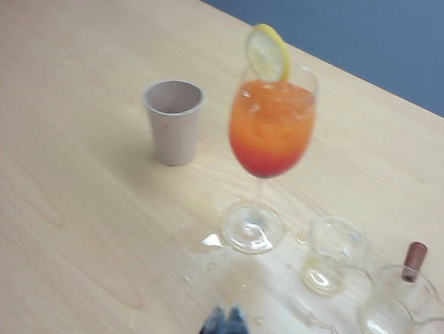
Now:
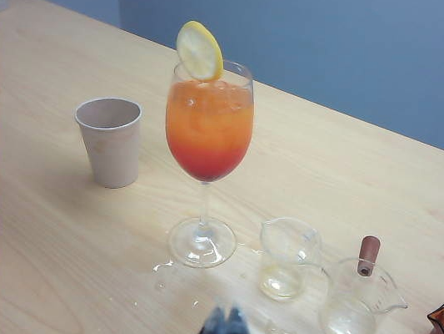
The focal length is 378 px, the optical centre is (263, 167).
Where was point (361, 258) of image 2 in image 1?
[405, 265]
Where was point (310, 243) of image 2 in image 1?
[356, 243]
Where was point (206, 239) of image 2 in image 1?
[255, 226]
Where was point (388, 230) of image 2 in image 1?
[437, 233]
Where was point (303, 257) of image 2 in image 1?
[348, 255]
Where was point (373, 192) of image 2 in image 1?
[426, 190]
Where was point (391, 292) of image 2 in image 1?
[433, 299]
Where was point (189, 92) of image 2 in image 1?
[255, 97]
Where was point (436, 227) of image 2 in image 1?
out of view
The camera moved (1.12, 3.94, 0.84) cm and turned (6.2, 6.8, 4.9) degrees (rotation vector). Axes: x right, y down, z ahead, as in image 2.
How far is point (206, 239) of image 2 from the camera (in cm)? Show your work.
Match in image 1: (255, 226)
Lens distortion: small
Corrected for the turn = (255, 226) rotated by (-6.2, -6.8, -4.9) degrees = (216, 272)
Disparity in y = 272 - 239 = 33 px
Pixels from centre = 272 - 167 = 105 px
Depth = (focal length * move down - pixels from centre * move ahead) / disparity = (378 * 3.94 - 105 * 0.84) / 33 = (1489.32 - 88.2) / 33 = 1401.12 / 33 = 42.5 cm
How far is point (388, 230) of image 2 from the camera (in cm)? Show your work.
Match in image 1: (437, 233)
Lens distortion: small
Corrected for the turn = (437, 233) rotated by (-6.2, -6.8, -4.9) degrees = (395, 259)
Disparity in y = 259 - 230 = 29 px
Pixels from centre = 259 - 167 = 92 px
Depth = (focal length * move down - pixels from centre * move ahead) / disparity = (378 * 3.94 - 92 * 0.84) / 29 = (1489.32 - 77.28) / 29 = 1412.04 / 29 = 48.7 cm
